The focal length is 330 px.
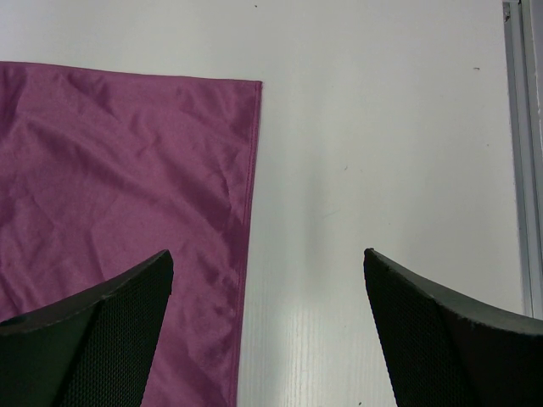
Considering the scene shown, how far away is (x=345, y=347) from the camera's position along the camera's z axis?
0.318 m

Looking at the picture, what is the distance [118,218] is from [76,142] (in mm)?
94

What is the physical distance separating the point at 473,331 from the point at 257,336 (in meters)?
0.275

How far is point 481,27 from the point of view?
37.6cm

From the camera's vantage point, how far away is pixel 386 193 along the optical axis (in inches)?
13.48

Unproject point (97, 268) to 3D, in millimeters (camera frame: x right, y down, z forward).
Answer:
(-171, 63, 326)

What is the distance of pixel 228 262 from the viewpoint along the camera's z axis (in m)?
0.329

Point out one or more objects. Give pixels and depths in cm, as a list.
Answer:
- frame strip (517, 127): 36.0 cm

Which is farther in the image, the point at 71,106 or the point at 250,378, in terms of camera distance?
the point at 71,106

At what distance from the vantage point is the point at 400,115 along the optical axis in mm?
357

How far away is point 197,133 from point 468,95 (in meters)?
0.299

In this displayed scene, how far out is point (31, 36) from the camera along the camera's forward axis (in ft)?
1.201

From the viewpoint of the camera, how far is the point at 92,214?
334 mm

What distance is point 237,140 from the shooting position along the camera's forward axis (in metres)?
0.349

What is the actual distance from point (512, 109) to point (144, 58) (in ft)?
1.346

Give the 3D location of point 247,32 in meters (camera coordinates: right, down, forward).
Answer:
(-0.025, -0.193, 0.370)

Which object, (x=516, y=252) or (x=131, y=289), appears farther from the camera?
(x=516, y=252)

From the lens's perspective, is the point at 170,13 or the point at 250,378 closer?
the point at 250,378
